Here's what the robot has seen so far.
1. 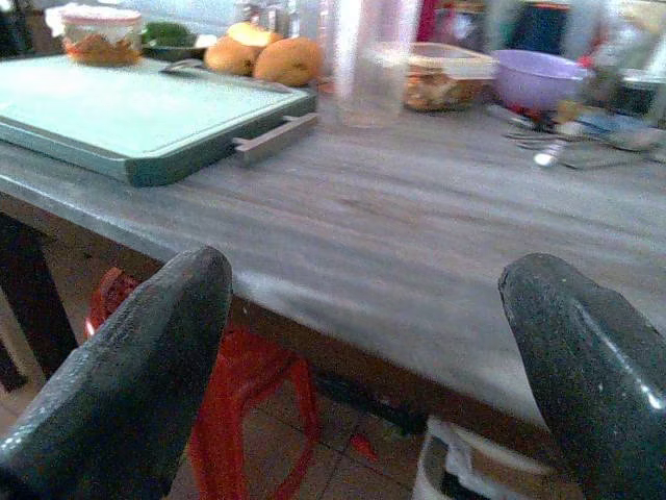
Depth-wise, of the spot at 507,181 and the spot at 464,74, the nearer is the spot at 507,181.
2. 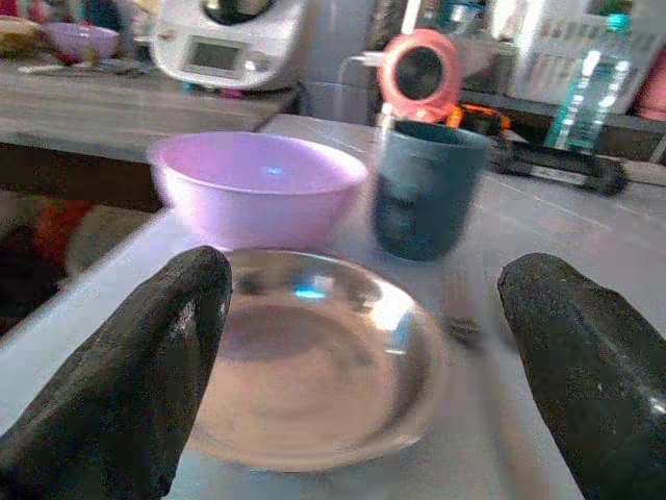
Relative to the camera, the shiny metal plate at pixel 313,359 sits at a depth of 20.9 centimeters.
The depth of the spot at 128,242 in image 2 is 29.0 centimeters.
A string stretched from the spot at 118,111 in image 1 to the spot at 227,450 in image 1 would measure 43.8 centimeters.
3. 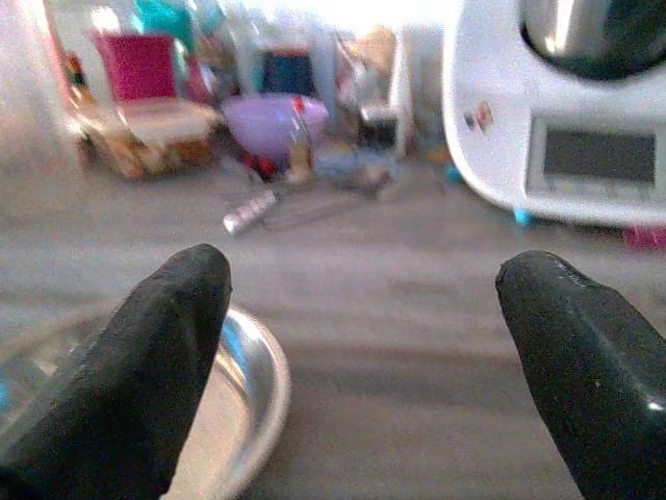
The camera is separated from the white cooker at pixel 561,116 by 38.5 centimeters.
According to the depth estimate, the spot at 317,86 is 64.5 centimeters from the camera.
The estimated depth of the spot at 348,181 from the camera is 47.0 centimeters.
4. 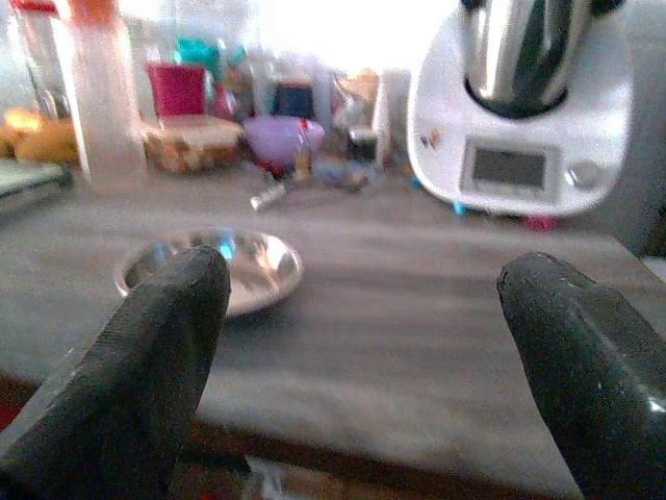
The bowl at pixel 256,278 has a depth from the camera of 36.1 centimeters.
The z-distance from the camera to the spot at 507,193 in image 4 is 53.8 centimeters.
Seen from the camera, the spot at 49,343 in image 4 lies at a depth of 27.7 centimeters.
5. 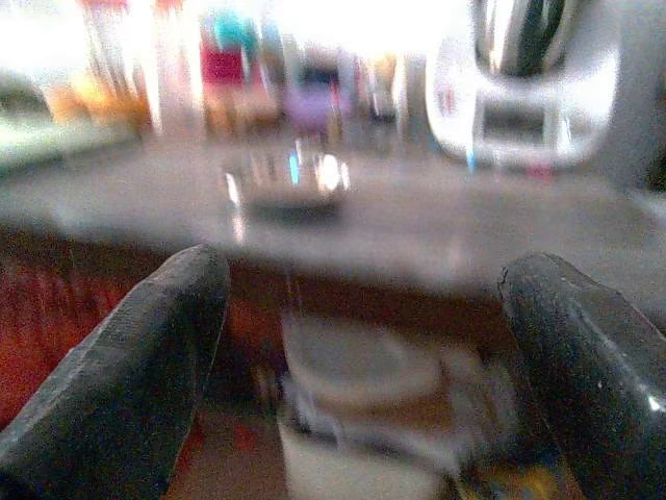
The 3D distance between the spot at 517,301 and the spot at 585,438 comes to 3.1 centimeters.
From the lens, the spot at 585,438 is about 6.9 centimeters away.
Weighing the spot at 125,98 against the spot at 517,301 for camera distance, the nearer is the spot at 517,301.
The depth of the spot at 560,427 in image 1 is 7.7 centimeters.
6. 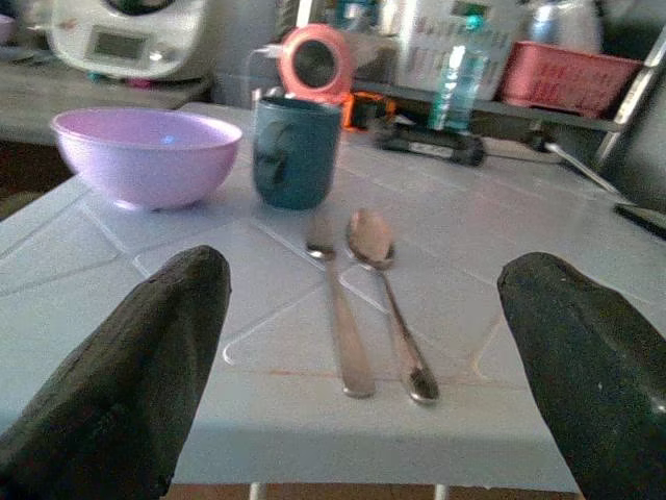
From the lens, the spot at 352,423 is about 19.1 centimeters away.
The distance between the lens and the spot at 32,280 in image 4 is 34.4 centimeters.
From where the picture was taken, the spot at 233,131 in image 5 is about 71.5 centimeters away.
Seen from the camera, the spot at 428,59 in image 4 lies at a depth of 61.0 centimeters.
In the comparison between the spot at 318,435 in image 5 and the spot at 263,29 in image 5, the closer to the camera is the spot at 318,435 in image 5.
